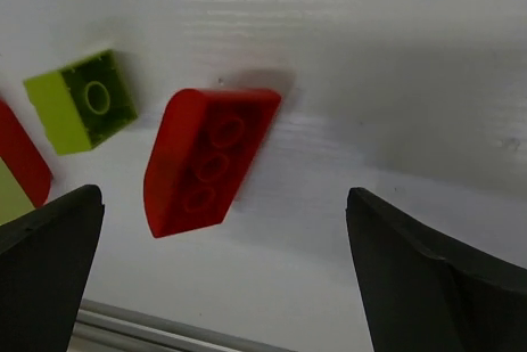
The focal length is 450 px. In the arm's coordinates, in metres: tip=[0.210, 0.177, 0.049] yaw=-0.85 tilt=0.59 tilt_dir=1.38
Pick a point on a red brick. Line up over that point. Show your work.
Red brick: at (207, 160)
Going straight down, the gripper lands at: (247, 167)
Error right in the picture ≈ -0.008 m
Error up in the picture ≈ 0.009 m
Picture right, in the arm's axes = (cos(yaw), sin(yaw)) = (cos(-0.85), sin(-0.85)) = (0.660, -0.751)
Picture up, in the arm's axes = (-sin(yaw), cos(yaw)) = (0.751, 0.660)
Move = error right × picture right + error up × picture up = -0.008 × (0.660, -0.751) + 0.009 × (0.751, 0.660) = (0.001, 0.012) m
Goal = tip + move = (0.210, 0.177) + (0.001, 0.012) = (0.211, 0.189) m
Distance to move = √(0.001² + 0.012²) = 0.012 m
Lined up before moving (within 0.02 m)? 0.012 < 0.02, so yes
